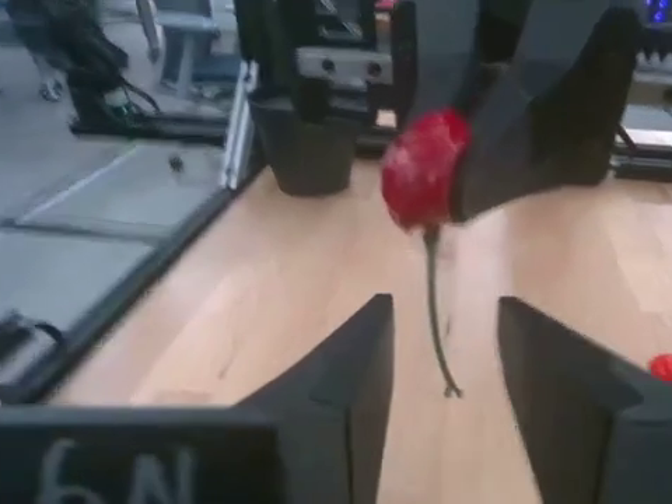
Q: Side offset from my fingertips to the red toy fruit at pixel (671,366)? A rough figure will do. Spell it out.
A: Fifteen centimetres to the right.
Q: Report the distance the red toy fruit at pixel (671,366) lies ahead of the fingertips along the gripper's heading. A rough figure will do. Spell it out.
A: Fourteen centimetres.
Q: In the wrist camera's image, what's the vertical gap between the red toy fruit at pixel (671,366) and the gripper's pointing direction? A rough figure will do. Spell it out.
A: Eleven centimetres down.
